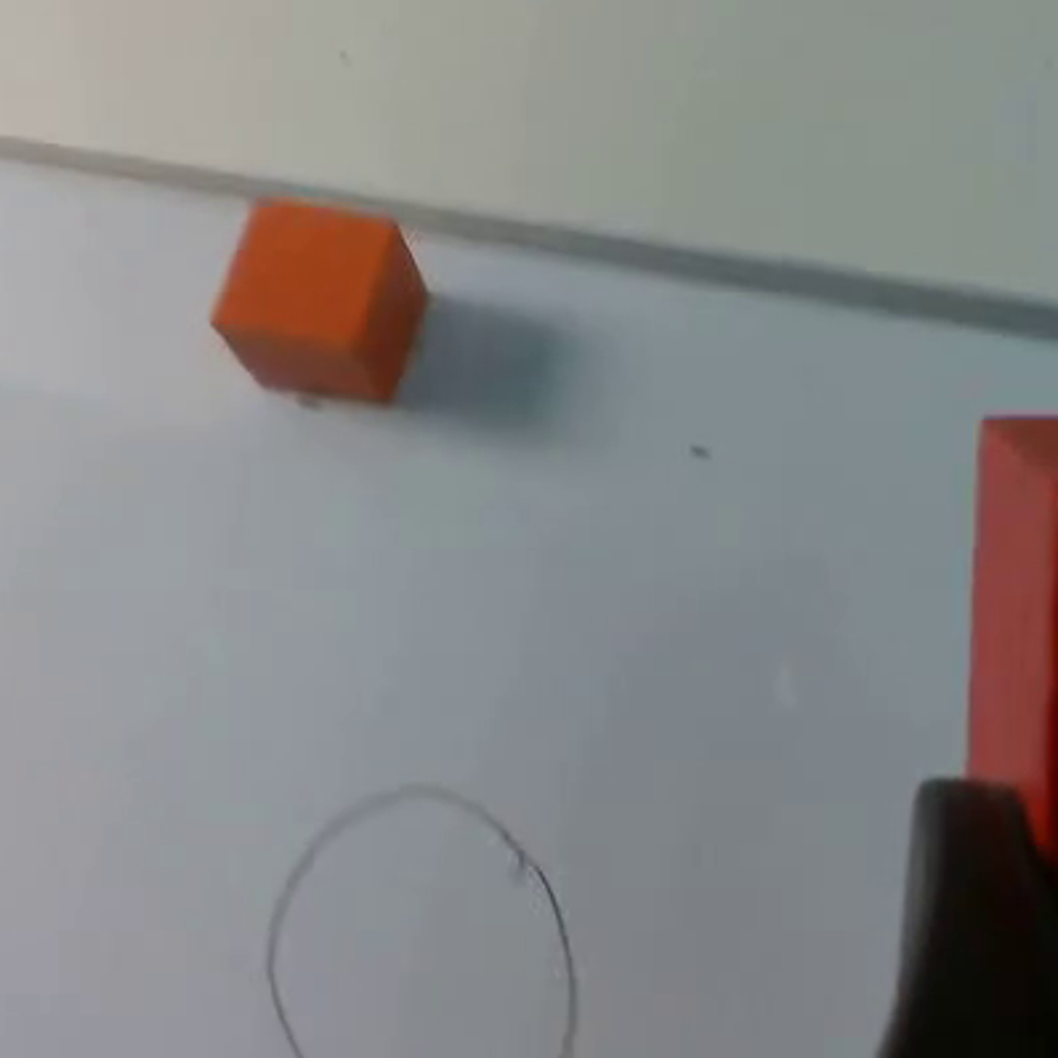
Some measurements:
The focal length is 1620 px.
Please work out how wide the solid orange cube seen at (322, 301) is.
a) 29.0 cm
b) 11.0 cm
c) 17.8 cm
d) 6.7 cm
d) 6.7 cm

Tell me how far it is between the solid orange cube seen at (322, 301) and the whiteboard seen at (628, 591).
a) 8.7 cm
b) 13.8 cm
b) 13.8 cm

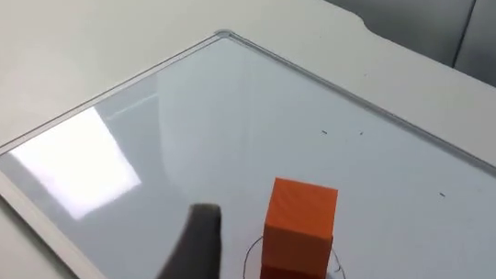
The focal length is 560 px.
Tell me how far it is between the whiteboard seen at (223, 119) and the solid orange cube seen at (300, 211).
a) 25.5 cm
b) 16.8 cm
a) 25.5 cm

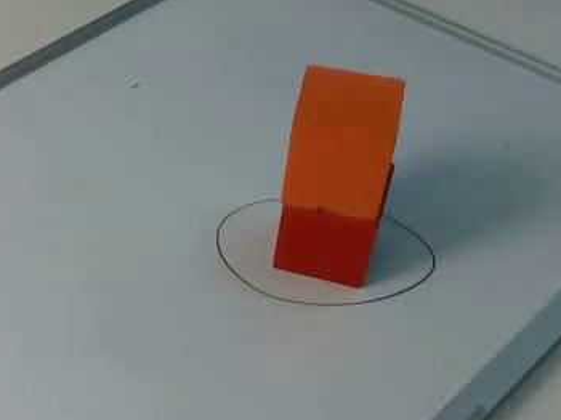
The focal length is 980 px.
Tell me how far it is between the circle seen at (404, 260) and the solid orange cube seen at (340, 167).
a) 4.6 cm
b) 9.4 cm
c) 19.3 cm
b) 9.4 cm

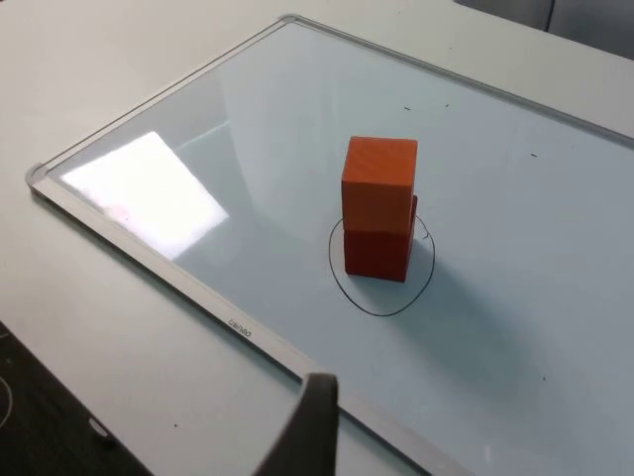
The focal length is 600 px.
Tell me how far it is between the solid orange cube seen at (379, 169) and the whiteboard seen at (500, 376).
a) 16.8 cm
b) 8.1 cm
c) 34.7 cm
a) 16.8 cm

